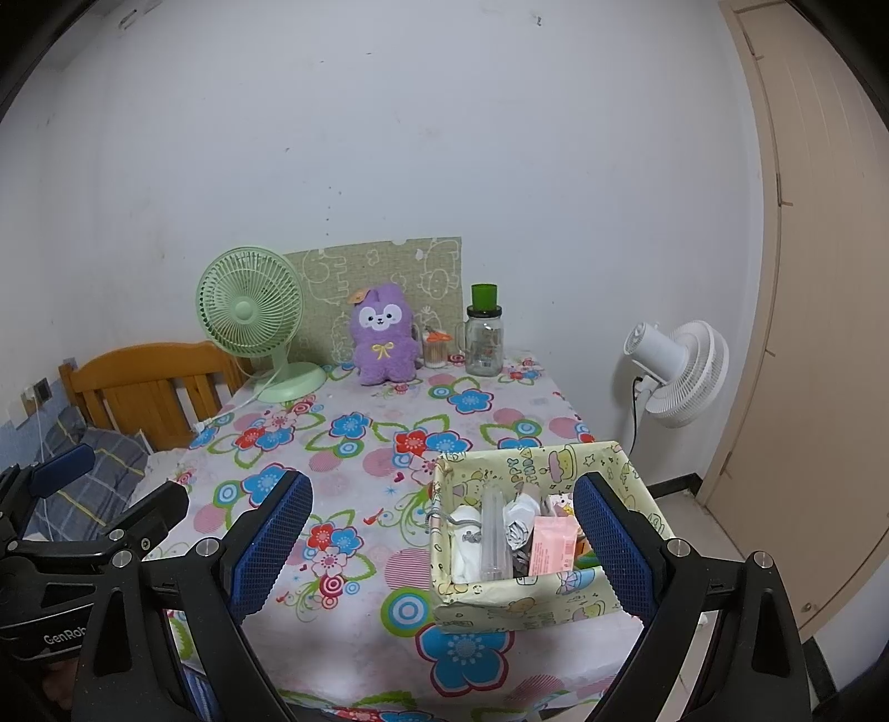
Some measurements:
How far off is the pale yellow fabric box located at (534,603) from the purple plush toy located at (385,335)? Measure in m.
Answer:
The distance is about 0.588 m.
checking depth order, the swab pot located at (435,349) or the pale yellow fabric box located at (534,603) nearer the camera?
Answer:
It's the pale yellow fabric box.
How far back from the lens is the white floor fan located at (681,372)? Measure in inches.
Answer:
Depth: 27.2 in.
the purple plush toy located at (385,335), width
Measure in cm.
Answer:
That'd be about 12.7 cm.
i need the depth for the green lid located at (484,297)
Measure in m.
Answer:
It's 0.664 m away.
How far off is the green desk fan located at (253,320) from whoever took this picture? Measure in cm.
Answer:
Maybe 54.8 cm.
